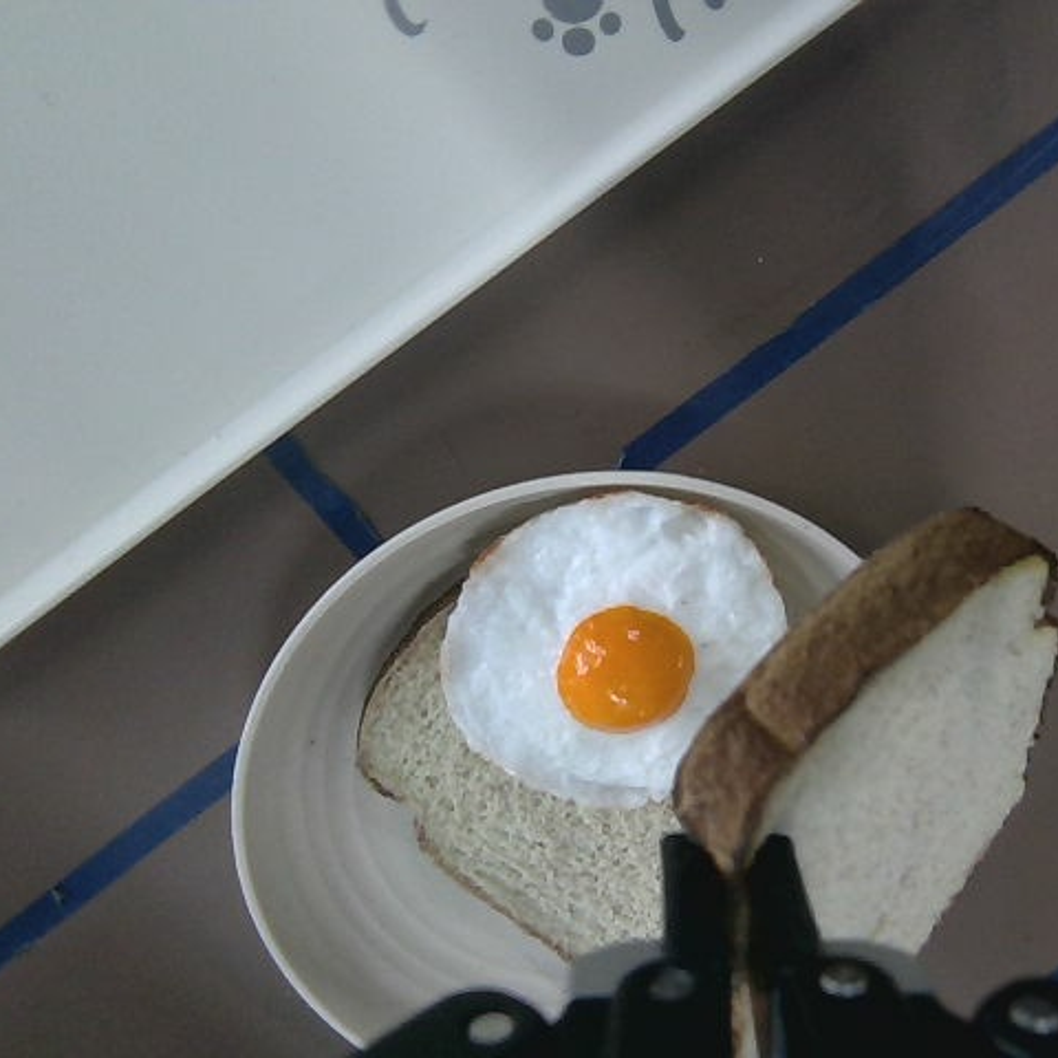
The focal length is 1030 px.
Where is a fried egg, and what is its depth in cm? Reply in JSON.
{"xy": [627, 664], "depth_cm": 26.1}
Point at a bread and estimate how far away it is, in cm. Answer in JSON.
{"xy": [889, 730], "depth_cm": 16.3}
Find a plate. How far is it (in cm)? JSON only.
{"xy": [296, 818], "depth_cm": 28.0}
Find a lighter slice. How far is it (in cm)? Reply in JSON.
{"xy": [472, 772], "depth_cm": 27.9}
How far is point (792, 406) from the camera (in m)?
0.281
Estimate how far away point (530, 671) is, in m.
0.264
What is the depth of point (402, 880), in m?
0.299
